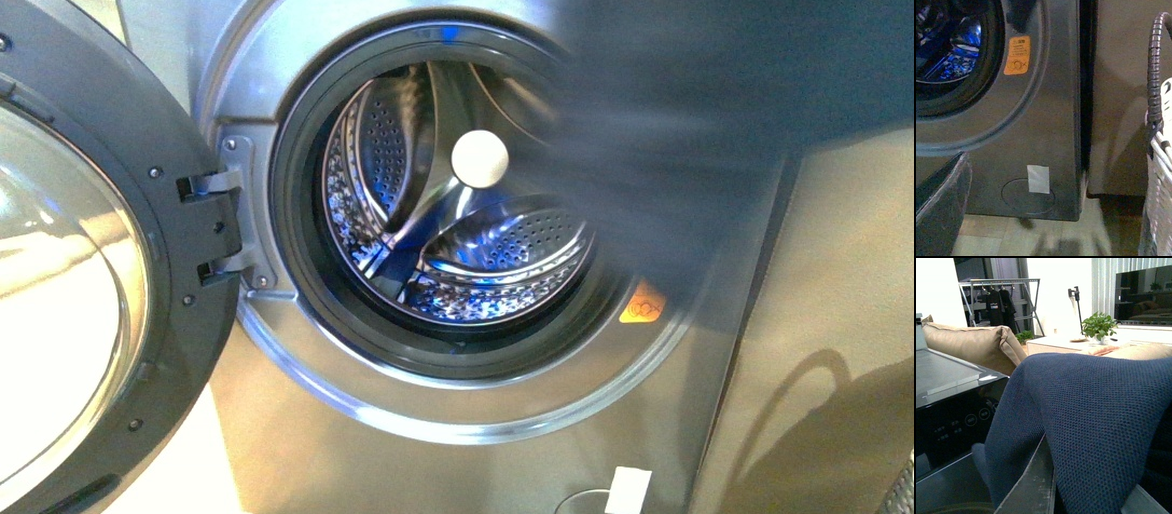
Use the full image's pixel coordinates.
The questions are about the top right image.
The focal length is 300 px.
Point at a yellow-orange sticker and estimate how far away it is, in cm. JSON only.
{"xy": [1017, 55], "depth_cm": 45.6}
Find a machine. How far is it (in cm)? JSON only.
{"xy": [1055, 94], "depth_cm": 48.0}
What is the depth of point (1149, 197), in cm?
26.5
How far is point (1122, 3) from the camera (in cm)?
41.4
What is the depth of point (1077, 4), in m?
0.41
